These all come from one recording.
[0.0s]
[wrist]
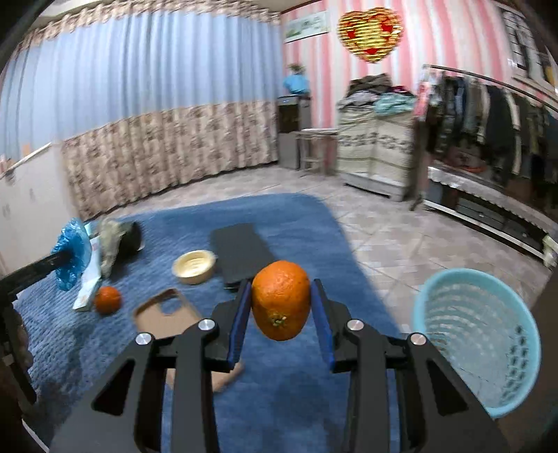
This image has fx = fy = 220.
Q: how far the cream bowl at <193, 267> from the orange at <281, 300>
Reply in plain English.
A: That's roughly 243 millimetres.
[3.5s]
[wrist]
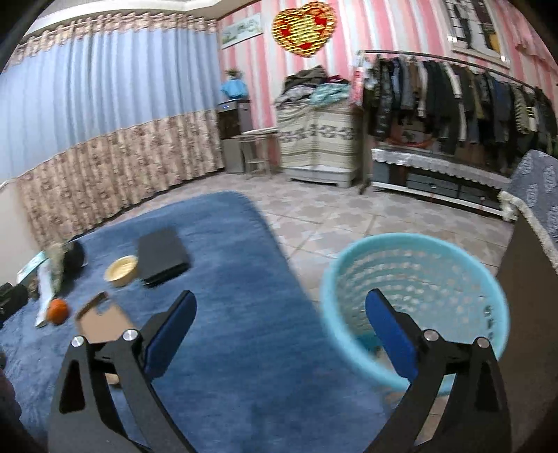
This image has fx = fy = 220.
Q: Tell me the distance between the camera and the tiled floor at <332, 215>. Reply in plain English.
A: Roughly 1509 millimetres.
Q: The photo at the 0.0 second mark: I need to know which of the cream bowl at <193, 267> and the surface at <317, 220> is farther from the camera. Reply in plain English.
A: Farther: the surface at <317, 220>
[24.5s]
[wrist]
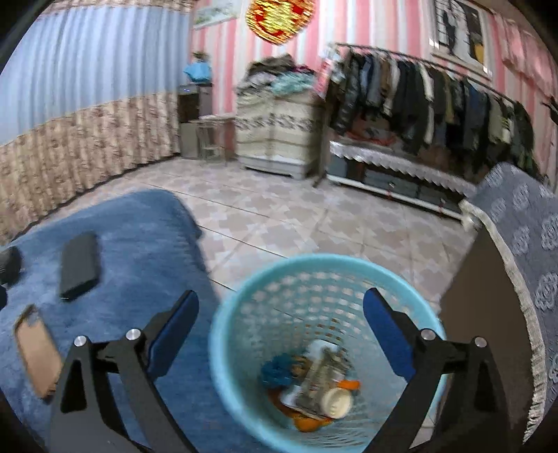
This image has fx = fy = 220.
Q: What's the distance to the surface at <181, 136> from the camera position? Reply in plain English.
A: The surface at <181, 136> sits about 2540 millimetres away.
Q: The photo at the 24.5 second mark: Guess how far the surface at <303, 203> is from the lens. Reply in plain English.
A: Roughly 1582 millimetres.
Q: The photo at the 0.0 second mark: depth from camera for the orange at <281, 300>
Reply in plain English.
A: It's about 102 millimetres away.
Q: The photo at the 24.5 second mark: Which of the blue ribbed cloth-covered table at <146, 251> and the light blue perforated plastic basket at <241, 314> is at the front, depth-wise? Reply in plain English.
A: The light blue perforated plastic basket, by the look of it.
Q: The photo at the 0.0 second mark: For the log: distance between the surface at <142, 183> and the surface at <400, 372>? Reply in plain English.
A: ~2578 millimetres
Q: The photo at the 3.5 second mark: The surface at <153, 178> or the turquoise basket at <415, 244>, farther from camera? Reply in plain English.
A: Farther: the surface at <153, 178>
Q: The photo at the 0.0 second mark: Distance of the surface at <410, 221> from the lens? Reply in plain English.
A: Estimated at 1469 millimetres.
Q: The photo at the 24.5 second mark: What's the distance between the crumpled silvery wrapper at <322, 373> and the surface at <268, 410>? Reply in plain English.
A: Straight line: 116 millimetres.
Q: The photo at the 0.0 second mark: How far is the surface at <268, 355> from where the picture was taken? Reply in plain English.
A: Around 189 millimetres.
